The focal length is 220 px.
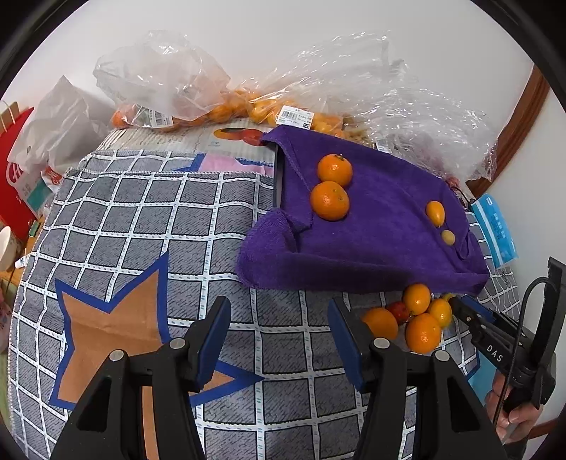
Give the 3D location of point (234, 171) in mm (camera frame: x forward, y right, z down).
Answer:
(239, -52, -86)

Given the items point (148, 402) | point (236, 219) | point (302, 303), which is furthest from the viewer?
point (236, 219)

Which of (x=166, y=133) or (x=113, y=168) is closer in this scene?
(x=113, y=168)

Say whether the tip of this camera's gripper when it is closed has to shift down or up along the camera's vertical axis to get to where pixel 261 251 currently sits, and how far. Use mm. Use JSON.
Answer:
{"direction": "up", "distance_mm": 31}

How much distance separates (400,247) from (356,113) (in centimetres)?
25.3

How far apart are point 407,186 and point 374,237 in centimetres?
15.5

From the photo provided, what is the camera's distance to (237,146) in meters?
0.270

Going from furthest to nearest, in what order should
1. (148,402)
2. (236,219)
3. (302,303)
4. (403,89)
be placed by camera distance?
(403,89) → (236,219) → (302,303) → (148,402)

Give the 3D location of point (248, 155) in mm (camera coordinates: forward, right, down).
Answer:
(265, -41, -118)

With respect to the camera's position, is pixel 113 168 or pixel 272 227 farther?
pixel 113 168

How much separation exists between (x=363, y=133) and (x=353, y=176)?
0.321 feet

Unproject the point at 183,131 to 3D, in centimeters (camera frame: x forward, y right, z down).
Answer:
(26.8, -14.3, -16.8)

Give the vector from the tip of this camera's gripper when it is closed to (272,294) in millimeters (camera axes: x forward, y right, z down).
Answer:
(43, -5, 5)

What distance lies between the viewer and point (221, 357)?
0.135m

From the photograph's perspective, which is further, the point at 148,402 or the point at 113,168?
the point at 113,168

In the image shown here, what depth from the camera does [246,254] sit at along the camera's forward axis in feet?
0.530

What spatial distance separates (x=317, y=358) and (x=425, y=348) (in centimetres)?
10.8

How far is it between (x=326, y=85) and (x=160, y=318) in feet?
1.256

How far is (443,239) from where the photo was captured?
25.3 cm

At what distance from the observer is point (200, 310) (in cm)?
15.0

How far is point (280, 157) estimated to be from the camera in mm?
228

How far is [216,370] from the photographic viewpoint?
0.424ft

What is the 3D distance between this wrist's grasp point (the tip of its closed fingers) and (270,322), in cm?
4.0

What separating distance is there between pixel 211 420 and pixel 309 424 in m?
0.070

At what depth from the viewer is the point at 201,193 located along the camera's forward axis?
0.700ft

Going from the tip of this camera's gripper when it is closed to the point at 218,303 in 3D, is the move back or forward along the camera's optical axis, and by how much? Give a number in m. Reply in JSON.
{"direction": "back", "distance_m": 0.028}

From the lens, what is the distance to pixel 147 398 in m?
0.102
